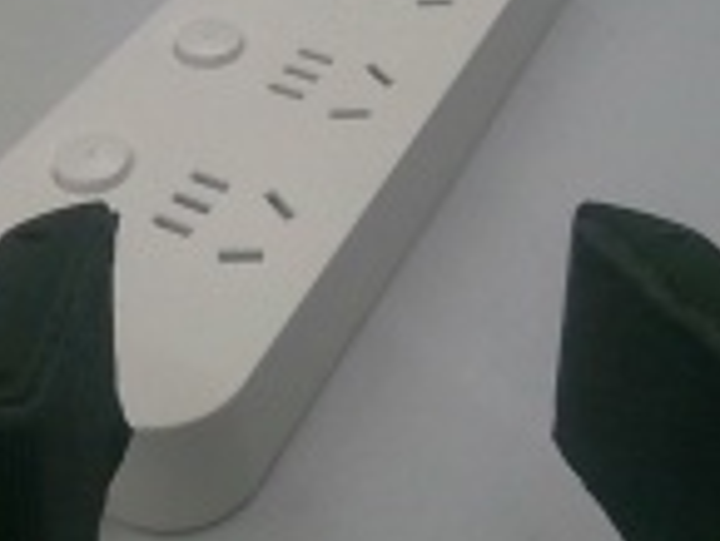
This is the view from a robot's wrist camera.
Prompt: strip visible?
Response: yes

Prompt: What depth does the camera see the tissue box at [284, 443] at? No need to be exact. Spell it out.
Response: not in frame

